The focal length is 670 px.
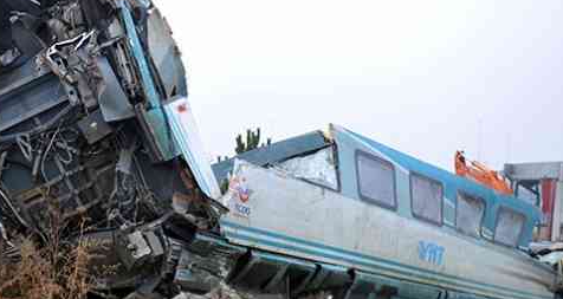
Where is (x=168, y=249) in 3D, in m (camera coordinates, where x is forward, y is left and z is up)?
(5.48, 0.94, -0.83)

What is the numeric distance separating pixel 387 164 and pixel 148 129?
3.39 metres

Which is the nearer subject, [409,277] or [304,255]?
[304,255]

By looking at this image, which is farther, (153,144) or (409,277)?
(409,277)

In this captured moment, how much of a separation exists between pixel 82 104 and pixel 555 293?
890 centimetres

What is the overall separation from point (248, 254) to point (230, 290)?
406mm

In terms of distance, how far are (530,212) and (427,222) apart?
3.16 meters

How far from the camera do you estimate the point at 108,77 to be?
17.6 feet

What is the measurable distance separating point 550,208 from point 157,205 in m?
21.6

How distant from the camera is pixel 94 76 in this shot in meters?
5.36

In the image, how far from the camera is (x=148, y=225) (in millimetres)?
5467

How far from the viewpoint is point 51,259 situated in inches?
214

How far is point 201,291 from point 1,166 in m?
2.00

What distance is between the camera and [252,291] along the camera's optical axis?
6372mm

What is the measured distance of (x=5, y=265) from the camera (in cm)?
513

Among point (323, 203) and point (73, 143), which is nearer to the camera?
point (73, 143)

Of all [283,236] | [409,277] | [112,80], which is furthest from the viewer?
[409,277]

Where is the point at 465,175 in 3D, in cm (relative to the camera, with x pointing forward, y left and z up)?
(1120, -306, -43)

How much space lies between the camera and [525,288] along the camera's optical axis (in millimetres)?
10334

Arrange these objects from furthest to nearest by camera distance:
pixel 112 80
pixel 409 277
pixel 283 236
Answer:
1. pixel 409 277
2. pixel 283 236
3. pixel 112 80

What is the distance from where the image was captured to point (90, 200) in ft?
18.8

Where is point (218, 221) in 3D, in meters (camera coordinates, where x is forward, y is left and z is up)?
(5.73, 0.55, -0.62)

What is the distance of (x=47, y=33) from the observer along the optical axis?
5.76 metres
